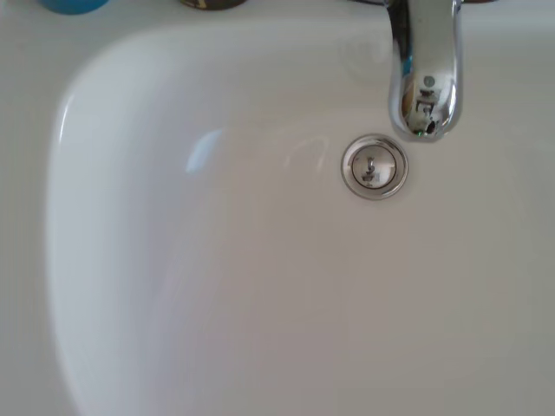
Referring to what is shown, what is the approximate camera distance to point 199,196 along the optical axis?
1.434ft

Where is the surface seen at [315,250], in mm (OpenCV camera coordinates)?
(25, 33, 434)

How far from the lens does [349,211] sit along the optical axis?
43.6 cm

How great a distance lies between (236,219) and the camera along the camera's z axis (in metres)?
0.436

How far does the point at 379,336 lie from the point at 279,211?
0.131 m

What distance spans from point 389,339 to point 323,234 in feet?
0.332

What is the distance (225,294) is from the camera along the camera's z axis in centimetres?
43.1

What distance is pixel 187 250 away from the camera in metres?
0.434

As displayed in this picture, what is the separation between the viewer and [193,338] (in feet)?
1.406

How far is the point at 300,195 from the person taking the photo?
1.432 feet

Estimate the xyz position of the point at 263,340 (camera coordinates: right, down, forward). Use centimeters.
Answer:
(-1.8, 10.6, 42.9)

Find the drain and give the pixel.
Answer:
[374, 167]

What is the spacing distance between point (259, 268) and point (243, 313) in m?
0.039

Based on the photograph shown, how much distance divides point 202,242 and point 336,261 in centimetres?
11.3

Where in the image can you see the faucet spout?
[423,69]

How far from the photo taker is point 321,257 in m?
0.433
